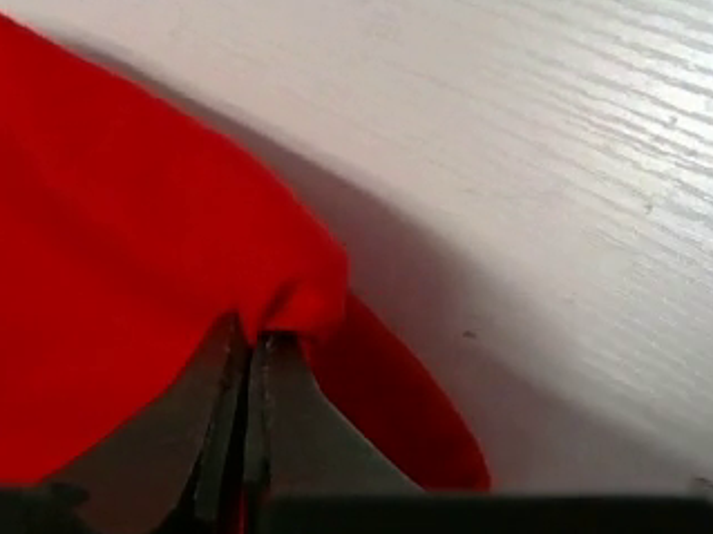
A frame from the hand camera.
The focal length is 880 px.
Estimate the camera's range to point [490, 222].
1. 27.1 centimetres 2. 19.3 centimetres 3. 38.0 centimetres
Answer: 2
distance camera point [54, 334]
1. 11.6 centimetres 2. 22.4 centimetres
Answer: 2
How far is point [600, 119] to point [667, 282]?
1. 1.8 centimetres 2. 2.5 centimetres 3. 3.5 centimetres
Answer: 3
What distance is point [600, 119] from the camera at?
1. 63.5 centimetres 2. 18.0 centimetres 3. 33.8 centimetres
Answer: 2
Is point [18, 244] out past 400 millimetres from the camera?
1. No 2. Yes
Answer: 1
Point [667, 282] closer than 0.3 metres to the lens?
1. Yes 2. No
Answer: 1
